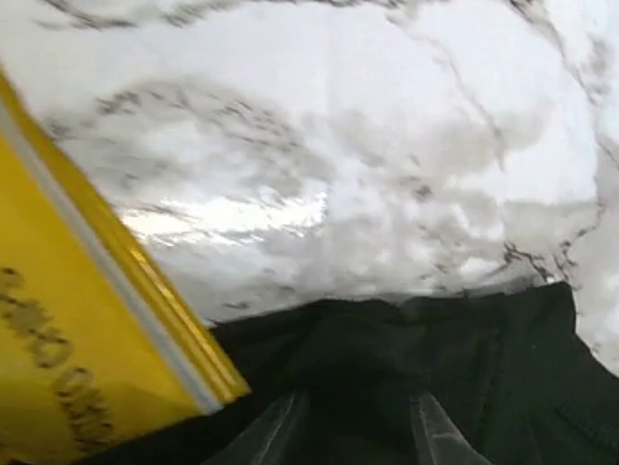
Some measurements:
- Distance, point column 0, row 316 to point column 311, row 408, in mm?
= 73
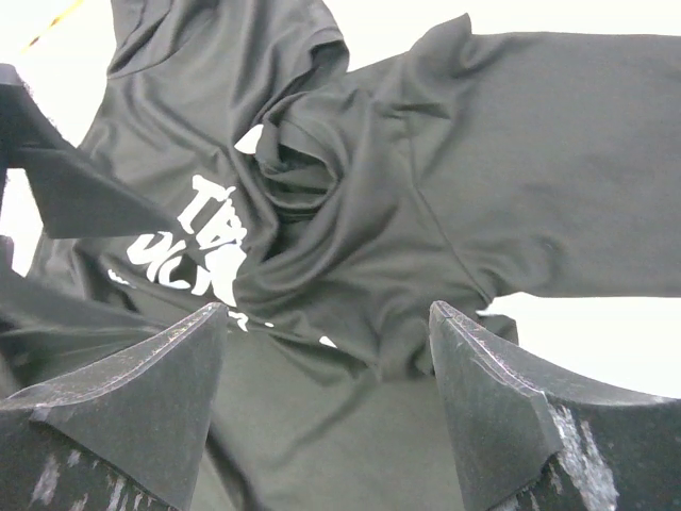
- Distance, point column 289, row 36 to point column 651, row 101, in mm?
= 239
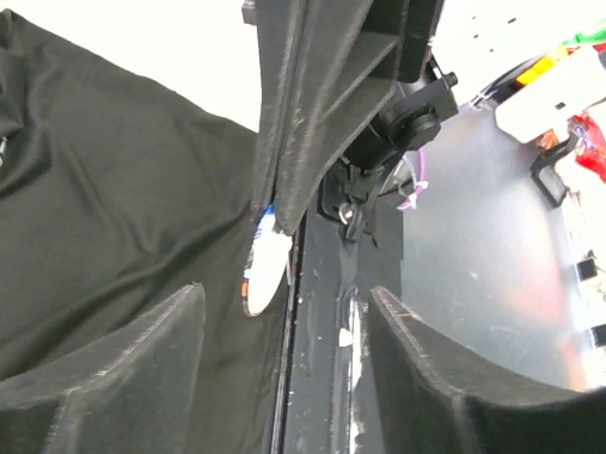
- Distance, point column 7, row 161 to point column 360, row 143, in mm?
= 310
